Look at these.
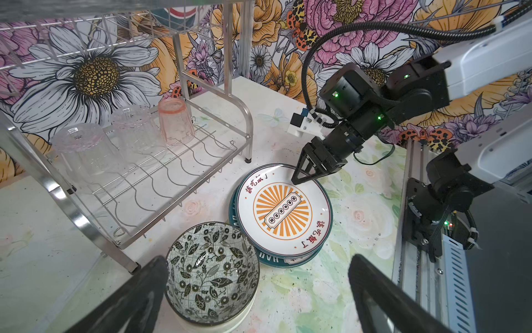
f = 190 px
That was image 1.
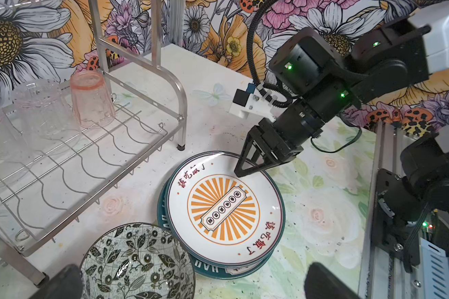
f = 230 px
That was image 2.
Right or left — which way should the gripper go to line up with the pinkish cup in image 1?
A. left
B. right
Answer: A
